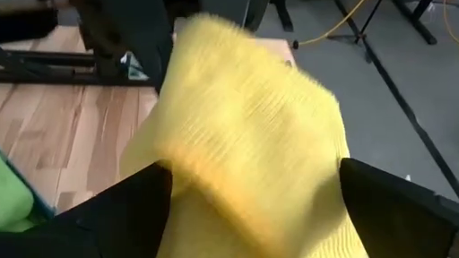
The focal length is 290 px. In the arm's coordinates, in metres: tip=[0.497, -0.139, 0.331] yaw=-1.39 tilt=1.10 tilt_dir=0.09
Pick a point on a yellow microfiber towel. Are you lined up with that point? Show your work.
Yellow microfiber towel: pixel (241, 130)
Where the gripper would land if lowered vertically: (260, 172)
Gap right in the image ≈ -0.010 m
Gap up in the image ≈ 0.005 m
Image right, in the arm's axes = (cos(yaw), sin(yaw)) = (cos(-1.39), sin(-1.39)) = (0.180, -0.984)
Image up, in the arm's axes = (-sin(yaw), cos(yaw)) = (0.984, 0.180)
Move = gap right × image right + gap up × image up = -0.010 × (0.180, -0.984) + 0.005 × (0.984, 0.180) = (0.003, 0.011) m
New position = tip + move = (0.497, -0.139) + (0.003, 0.011) = (0.500, -0.128) m
Distance to move = √(0.003² + 0.011²) = 0.011 m
Lined up (within 0.02 m)? 0.011 < 0.02, so yes
